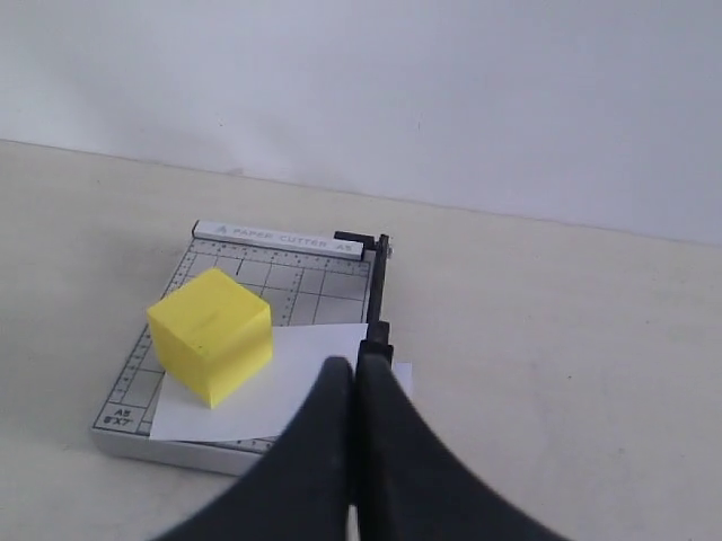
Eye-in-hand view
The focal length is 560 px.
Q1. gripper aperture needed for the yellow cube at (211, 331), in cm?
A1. 8.9

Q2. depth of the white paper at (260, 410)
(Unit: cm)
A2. 39.9

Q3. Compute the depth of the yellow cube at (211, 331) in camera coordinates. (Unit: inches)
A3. 14.7

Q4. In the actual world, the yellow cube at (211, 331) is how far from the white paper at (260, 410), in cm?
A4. 7.1

